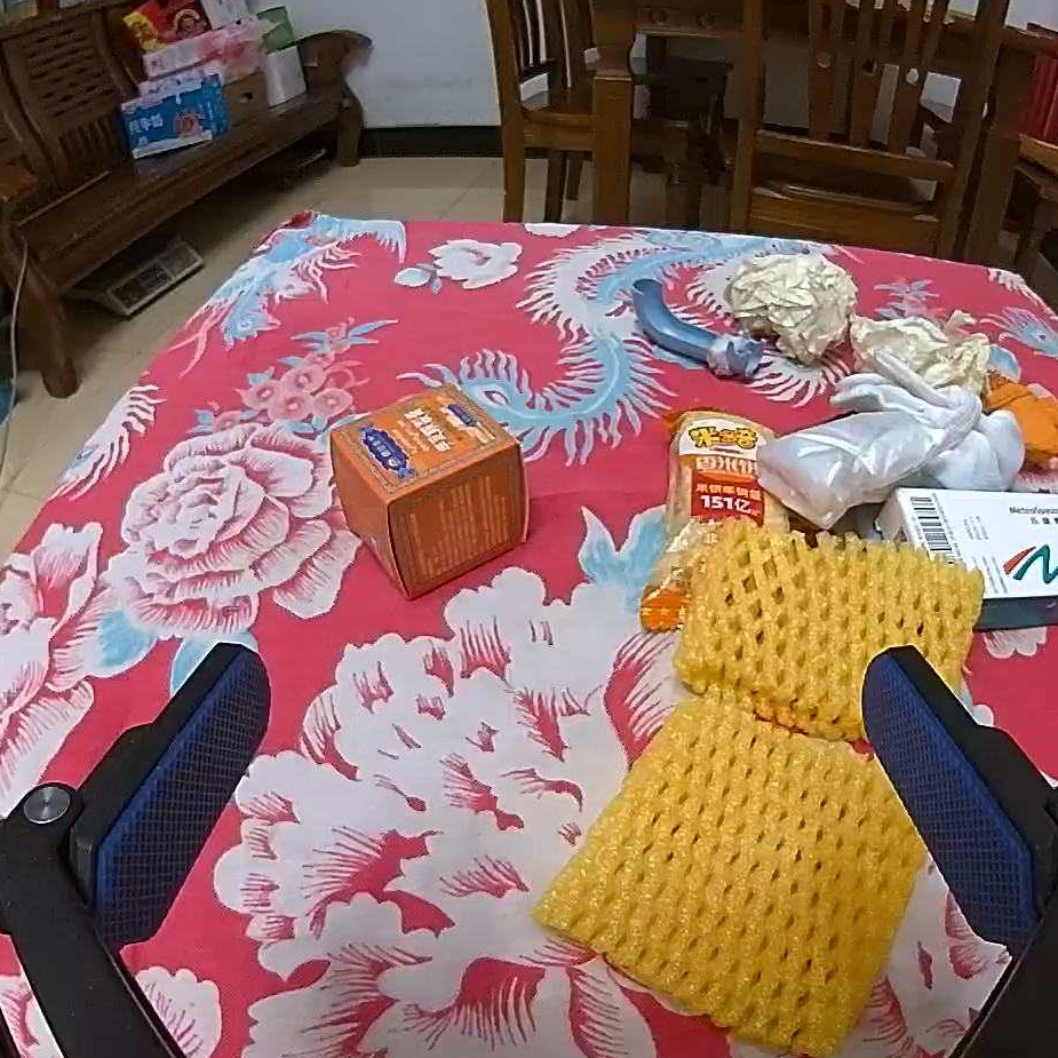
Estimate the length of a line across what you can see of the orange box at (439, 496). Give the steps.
Physical size ≈ 6.1 cm
Edge pixels: (392, 404), (475, 566)
Size in pixels = √((475 - 392)² + (566 - 404)²) = 182 px
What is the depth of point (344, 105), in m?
2.372
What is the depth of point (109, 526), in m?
0.246
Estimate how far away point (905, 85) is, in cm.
83.1
